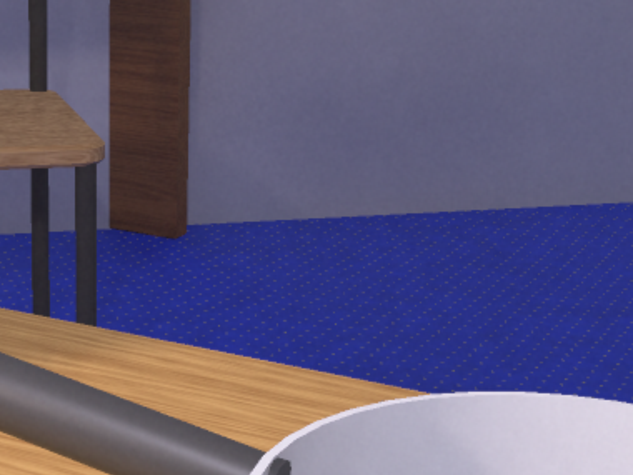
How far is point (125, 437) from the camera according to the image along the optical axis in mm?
420

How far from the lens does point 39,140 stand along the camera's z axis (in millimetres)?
1969

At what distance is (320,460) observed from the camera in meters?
0.44

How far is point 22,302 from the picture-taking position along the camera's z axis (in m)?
2.77

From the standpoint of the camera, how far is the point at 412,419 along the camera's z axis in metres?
0.46

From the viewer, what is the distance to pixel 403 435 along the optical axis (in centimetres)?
46.3
